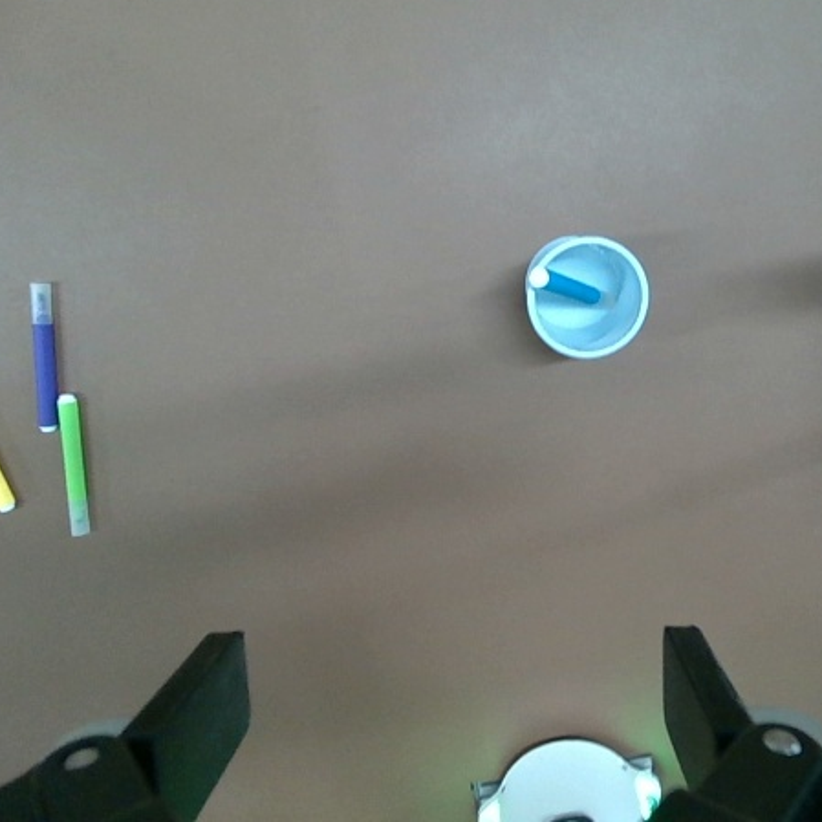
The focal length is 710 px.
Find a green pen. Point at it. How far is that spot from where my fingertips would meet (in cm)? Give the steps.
Where the fingertips would meet: at (455, 643), depth ≈ 16.4 cm
Green pen: at (68, 405), depth ≈ 61.9 cm
Ahead = object depth − fingertip depth = 61.9 − 16.4 = 45.5 cm
Right of the fingertips ≈ -37.1 cm
Down from the fingertips ≈ -4.2 cm
Total distance = √(ahead² + right² + down²) = √(45.5² + (-37.1)² + (-4.2)²) = 58.9 cm
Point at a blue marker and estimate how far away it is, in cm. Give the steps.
Location: (41, 290)
Edges: (40, 284), (49, 430)
Size in the image = √((49 − 40)² + (430 − 284)²) = 146 px
True size ≈ 12.8 cm
Distance from the camera = focal length × true size ÷ size in the image = 710 × 12.8 ÷ 146 = 62.2 cm
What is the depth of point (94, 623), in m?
0.675
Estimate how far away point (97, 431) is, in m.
0.635
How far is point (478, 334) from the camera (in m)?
0.623
